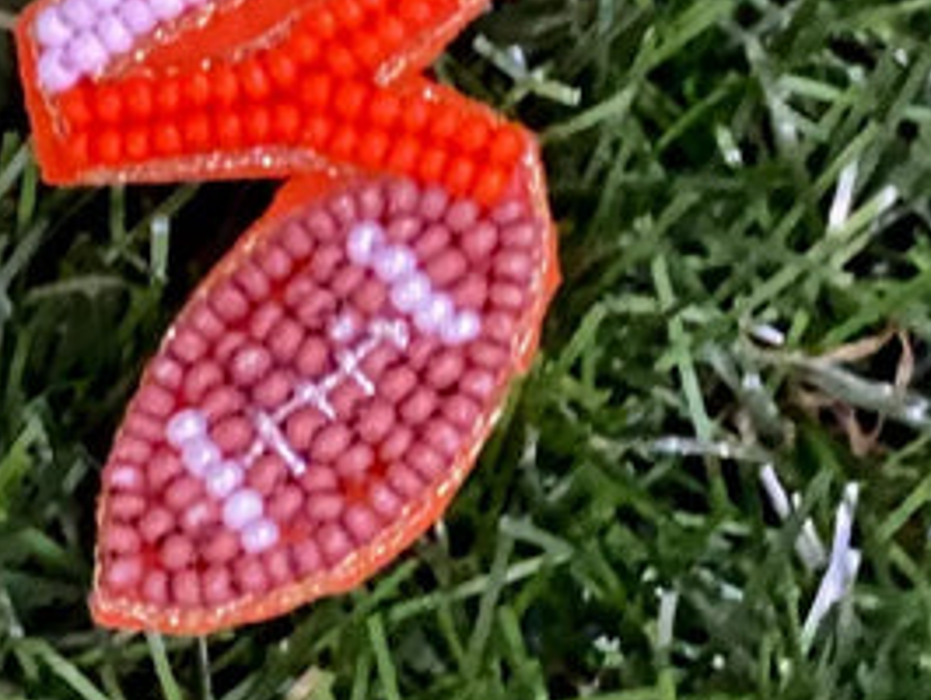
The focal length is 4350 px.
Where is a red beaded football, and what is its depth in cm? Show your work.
Location: (320, 400)
Edge pixels: (110, 621), (537, 162)
Apparent size = √((537 - 110)² + (621 - 162)²) = 627 px
Actual size ≈ 3.5 cm
Depth = focal length × actual size / apparent size = 4350 × 3.5 / 627 = 24.3 cm
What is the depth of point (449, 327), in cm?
24.3
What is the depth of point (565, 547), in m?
0.248
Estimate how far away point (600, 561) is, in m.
0.247
